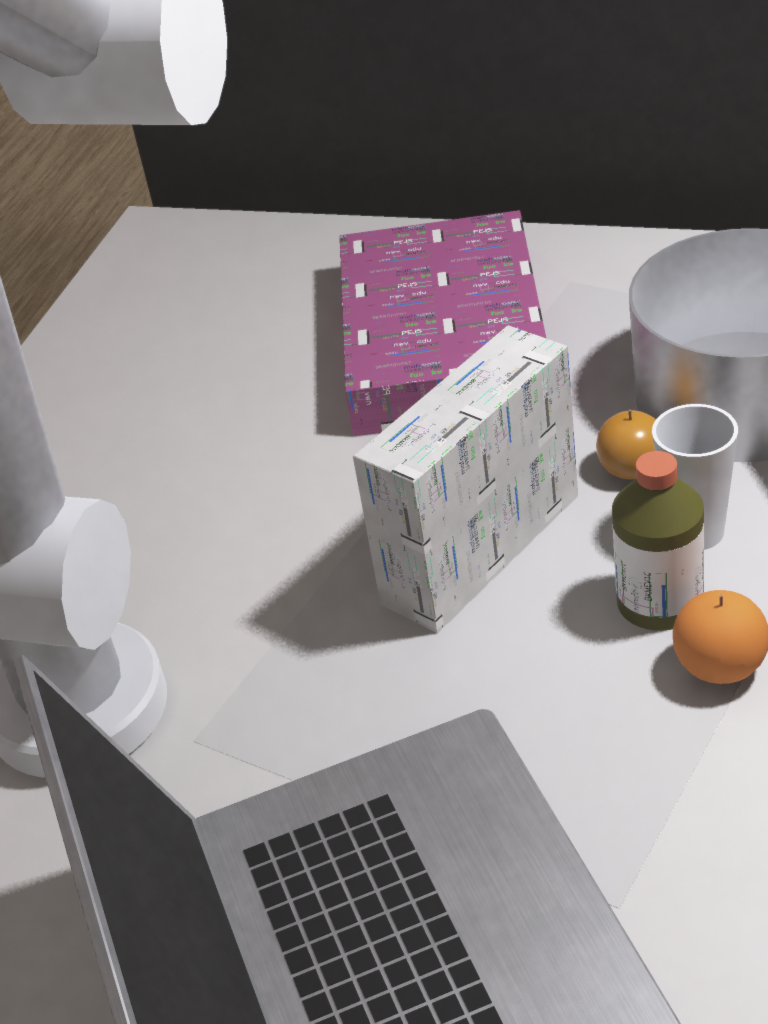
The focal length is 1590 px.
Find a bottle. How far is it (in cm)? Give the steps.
Position in the image: (657, 543)
Edge pixels: (613, 541), (703, 541)
Span in pixels = 703 - 613 = 90 px
True span ≈ 6.8 cm
Depth = focal length · true span / span in pixels = 1590 · 6.8 / 90 = 120.1 cm
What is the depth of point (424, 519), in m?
1.207
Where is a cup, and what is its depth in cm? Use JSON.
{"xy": [705, 468], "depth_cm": 124.5}
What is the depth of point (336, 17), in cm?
172.2
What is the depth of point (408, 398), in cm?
146.3
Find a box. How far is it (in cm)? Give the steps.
Position in the image: (427, 307)
Edge pixels: (343, 336), (540, 309)
Span in pixels = √((540 - 343)² + (336 - 309)²) = 199 px
True span ≈ 19.0 cm
Depth = focal length · true span / span in pixels = 1590 · 19.0 / 199 = 151.8 cm
